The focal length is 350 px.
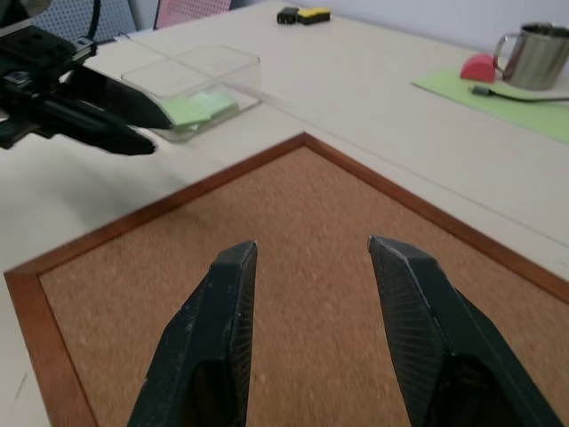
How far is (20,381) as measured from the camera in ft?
0.645

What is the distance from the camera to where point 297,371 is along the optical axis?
19.6 centimetres

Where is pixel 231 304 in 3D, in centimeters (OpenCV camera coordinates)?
(-0.9, 1.7, 6.6)

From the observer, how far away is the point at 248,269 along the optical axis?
0.082m

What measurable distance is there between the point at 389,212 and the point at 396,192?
1.03 inches

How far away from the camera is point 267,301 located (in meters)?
0.230

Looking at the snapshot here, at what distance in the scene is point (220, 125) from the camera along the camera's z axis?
41.9 cm

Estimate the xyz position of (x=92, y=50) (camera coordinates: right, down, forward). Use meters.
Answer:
(-0.127, -0.112, 0.236)

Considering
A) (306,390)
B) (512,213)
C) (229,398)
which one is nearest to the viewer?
(229,398)

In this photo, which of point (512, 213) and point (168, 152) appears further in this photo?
point (168, 152)

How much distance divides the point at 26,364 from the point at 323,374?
0.174 meters

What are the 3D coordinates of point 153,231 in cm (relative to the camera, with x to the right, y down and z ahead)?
(-9.9, 1.4, 27.6)

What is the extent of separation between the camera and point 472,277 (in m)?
0.241

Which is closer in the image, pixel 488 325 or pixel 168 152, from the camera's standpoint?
pixel 488 325

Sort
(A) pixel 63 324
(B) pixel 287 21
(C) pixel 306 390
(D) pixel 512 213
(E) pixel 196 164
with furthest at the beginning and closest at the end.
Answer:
(B) pixel 287 21 → (E) pixel 196 164 → (D) pixel 512 213 → (A) pixel 63 324 → (C) pixel 306 390

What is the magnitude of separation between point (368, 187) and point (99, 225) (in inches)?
9.21

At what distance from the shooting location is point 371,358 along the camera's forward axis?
0.201 meters

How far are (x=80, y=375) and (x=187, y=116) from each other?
0.968 feet

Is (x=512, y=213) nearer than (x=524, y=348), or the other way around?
(x=524, y=348)

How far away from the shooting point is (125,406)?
7.16 inches

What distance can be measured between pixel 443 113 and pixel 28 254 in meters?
0.463

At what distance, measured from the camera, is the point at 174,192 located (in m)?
0.309

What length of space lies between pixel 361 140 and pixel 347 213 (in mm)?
136
